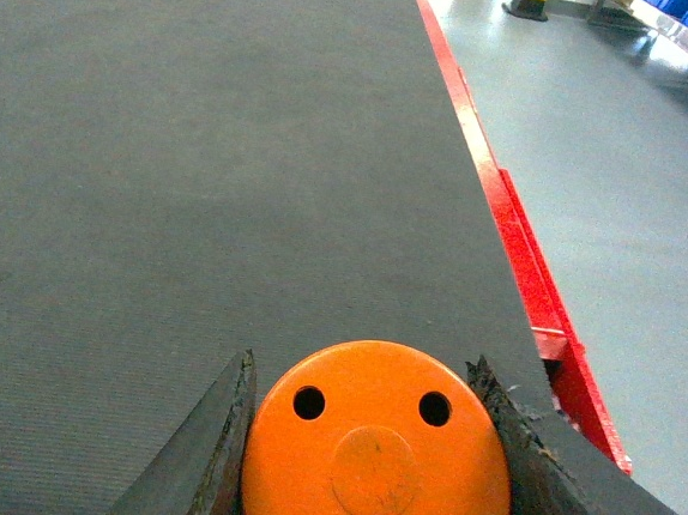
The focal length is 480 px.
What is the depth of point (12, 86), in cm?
49.5
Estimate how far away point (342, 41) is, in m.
0.721
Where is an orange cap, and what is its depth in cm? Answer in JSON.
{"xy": [369, 430], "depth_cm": 7.9}
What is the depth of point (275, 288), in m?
0.348
